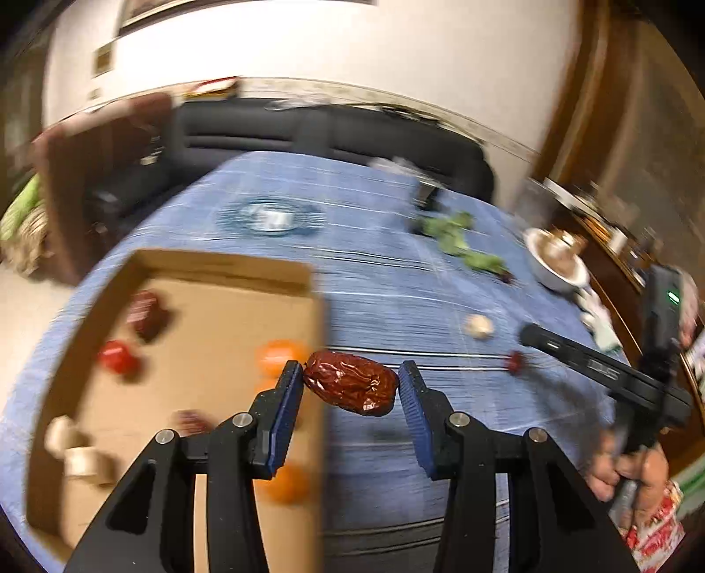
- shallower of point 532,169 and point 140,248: point 140,248
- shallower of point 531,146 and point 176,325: point 176,325
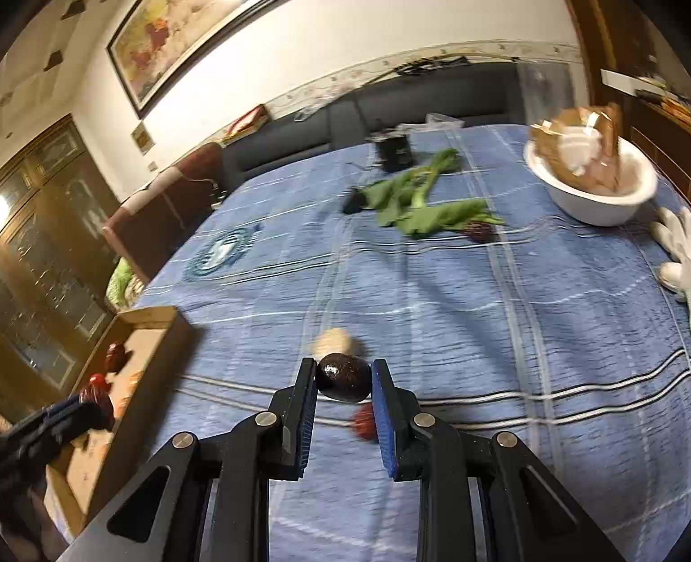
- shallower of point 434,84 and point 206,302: point 206,302
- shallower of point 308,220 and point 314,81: point 308,220
